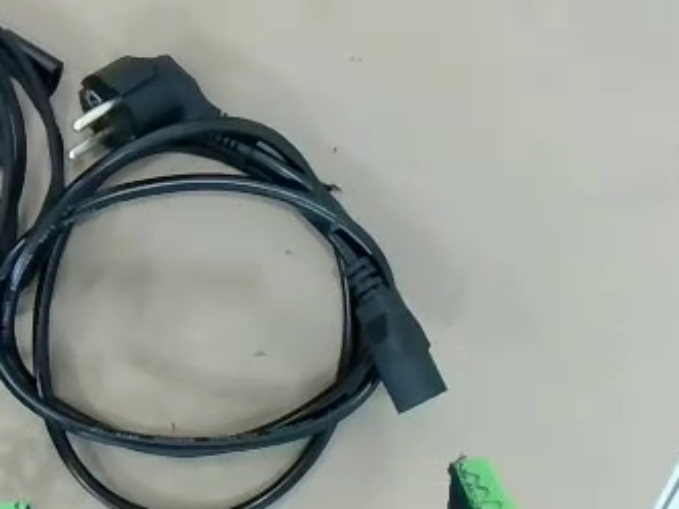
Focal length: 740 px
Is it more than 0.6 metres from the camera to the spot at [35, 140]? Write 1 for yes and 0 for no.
0
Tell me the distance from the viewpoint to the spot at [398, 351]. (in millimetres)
272 millimetres
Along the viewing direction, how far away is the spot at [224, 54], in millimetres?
292 millimetres
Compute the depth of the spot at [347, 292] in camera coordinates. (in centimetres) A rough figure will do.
29 centimetres
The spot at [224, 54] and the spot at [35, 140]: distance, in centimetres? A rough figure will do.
9 centimetres
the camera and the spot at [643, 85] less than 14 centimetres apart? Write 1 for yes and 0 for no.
0
